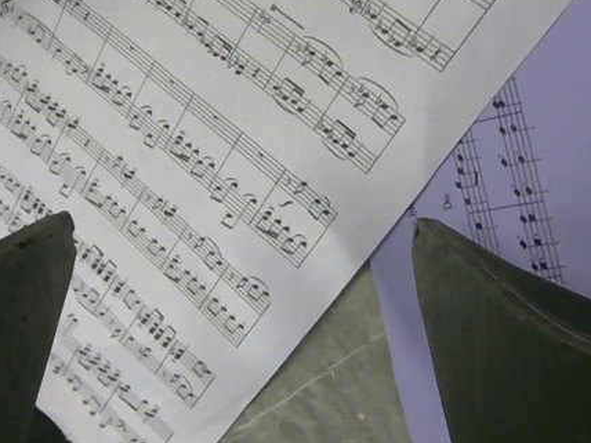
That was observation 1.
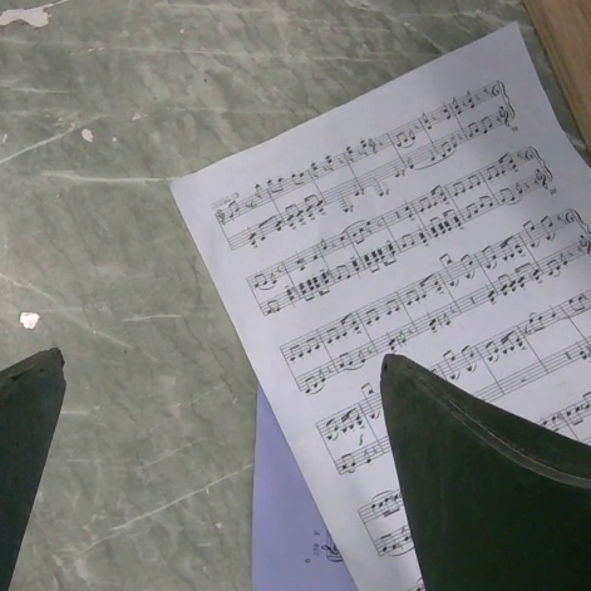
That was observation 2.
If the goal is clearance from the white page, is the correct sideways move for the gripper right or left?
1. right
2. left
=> 2
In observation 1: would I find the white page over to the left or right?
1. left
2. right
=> 1
